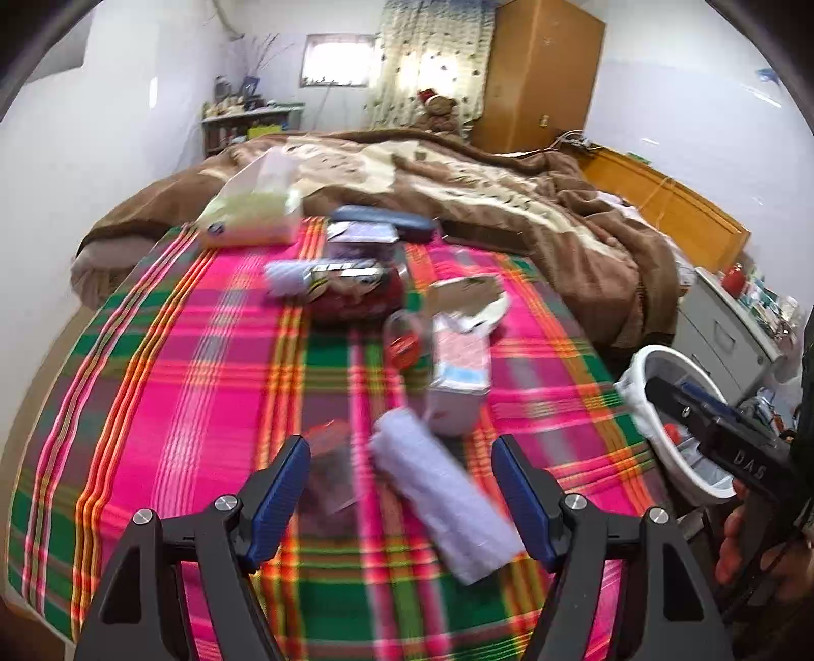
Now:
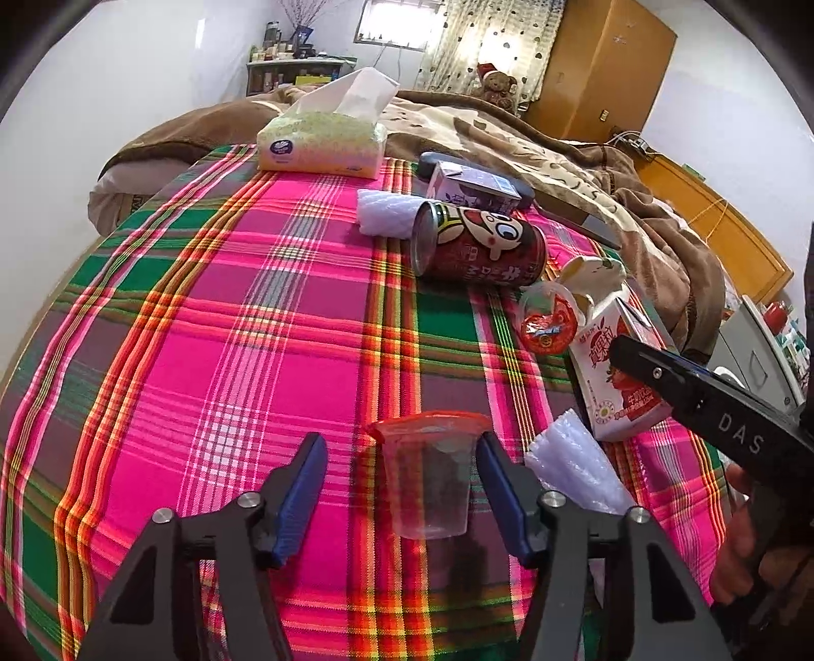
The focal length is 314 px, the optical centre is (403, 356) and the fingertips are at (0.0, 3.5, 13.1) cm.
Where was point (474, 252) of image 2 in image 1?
[340, 301]
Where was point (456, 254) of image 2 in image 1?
[326, 305]
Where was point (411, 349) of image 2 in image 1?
[299, 378]
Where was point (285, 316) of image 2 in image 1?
[217, 366]
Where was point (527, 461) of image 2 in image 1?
[371, 450]
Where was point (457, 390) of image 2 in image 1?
[327, 403]
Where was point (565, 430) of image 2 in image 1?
[391, 423]
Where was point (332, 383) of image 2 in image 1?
[244, 407]
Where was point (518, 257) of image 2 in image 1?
[377, 297]
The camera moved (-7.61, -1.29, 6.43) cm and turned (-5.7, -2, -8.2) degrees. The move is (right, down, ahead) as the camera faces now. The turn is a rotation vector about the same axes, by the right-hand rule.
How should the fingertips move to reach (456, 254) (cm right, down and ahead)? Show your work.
In image 1: (326, 305)
Lens distortion: small
Corrected for the turn = (326, 305) rotated by (5.7, 2, 8.2) degrees = (346, 263)
Shift in x = 346 - 456 = -110 px
Pixels from centre = 346 - 403 = -57 px
Depth = (focal length * move right - pixels from centre * move ahead) / shift = (314 * (-7.61) - (-57) * 6.43) / (-110) = (-2389.54 - (-366.51)) / (-110) = -2023.03 / (-110) = 18.4 cm
Right of the camera ≈ 3.3 cm
Down from the camera ≈ -6.3 cm
From the fingertips = (right, down, depth) - fingertips = (3.3, -6.3, 18.4) - (0.0, 3.5, 13.1) = (3.3, -9.8, 5.3) cm
Between the fingers? no
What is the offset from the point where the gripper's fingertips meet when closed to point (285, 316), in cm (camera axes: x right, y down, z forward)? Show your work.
In image 1: (217, 366)
Lens distortion: too large to triangulate
Depth by eye ≈ 16.0 cm
Right of the camera ≈ -6.4 cm
Down from the camera ≈ -2.2 cm
From the fingertips = (right, down, depth) - fingertips = (-6.4, -2.2, 16.0) - (0.0, 3.5, 13.1) = (-6.4, -5.7, 2.9) cm
Between the fingers? no
